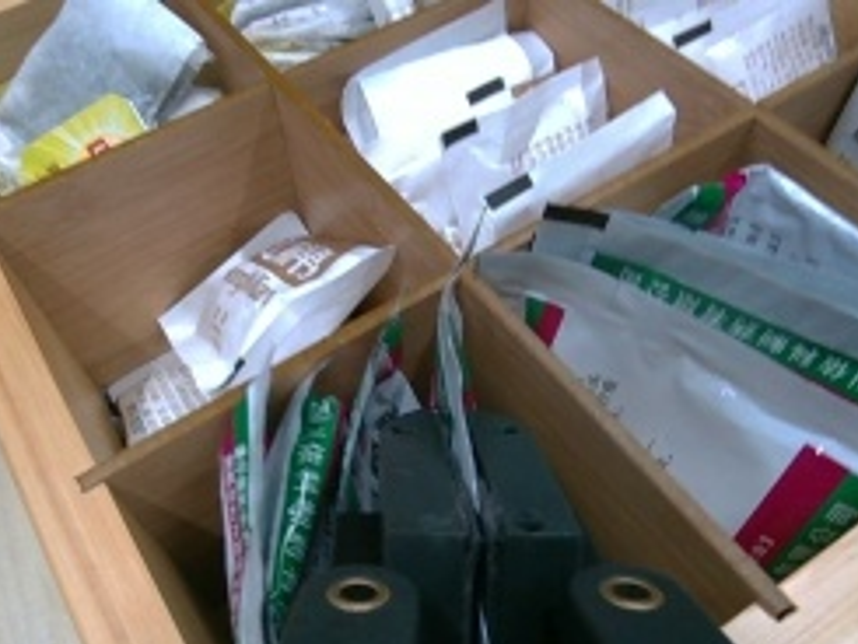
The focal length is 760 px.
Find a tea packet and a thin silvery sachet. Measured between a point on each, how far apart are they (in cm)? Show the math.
Tea packet: pixel (281, 292), depth: about 15.2 cm
Thin silvery sachet: pixel (754, 208), depth: about 14.0 cm
Gap in the image plane: about 9.0 cm
Depth gap = 15.2 - 14.0 = 1.2 cm
Total distance = sqrt(gap in the image plane^2 + depth gap^2) = sqrt(9.0^2 + 1.2^2) = 9.1 cm
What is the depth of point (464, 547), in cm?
7.8
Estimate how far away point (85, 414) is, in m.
0.14
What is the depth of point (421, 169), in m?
0.17
